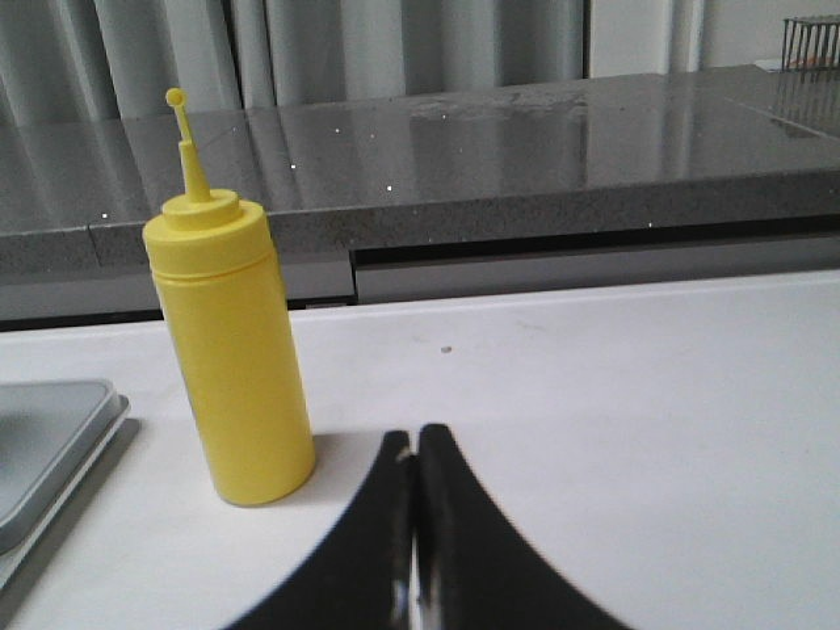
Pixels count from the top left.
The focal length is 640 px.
Query: How far does the arm still need to advance before the fingertips are even with the bottle at (214, 263)?
Options: 39 millimeters | 115 millimeters | 197 millimeters | 67 millimeters
Result: 197 millimeters
Query: how far left or right do the fingers have to go to be in line with the bottle at (214, 263)
Options: 98 millimeters left | 98 millimeters right
Result: 98 millimeters left
